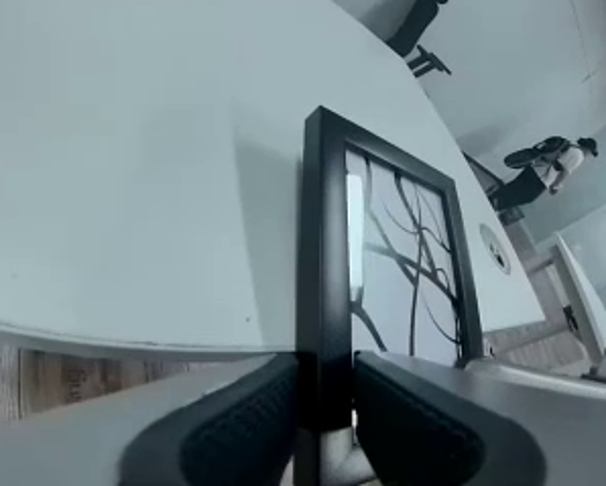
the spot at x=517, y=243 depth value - 3.698 meters
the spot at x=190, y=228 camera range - 0.124 meters
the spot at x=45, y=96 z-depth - 0.102 meters
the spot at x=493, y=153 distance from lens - 4.040 meters
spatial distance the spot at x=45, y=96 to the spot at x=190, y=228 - 0.087 meters
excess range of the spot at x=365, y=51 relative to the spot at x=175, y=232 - 0.305 meters
